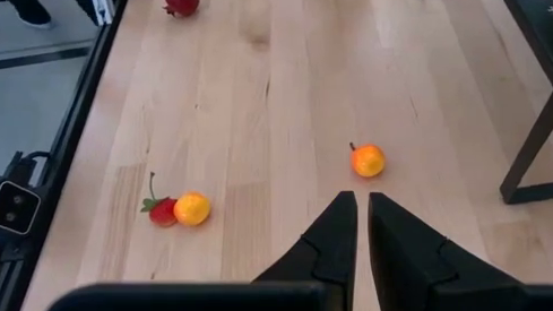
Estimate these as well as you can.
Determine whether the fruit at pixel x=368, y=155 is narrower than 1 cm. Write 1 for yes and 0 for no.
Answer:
0
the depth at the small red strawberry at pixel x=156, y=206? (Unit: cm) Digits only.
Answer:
35.4
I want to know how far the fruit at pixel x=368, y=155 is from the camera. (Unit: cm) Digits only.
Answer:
34.7
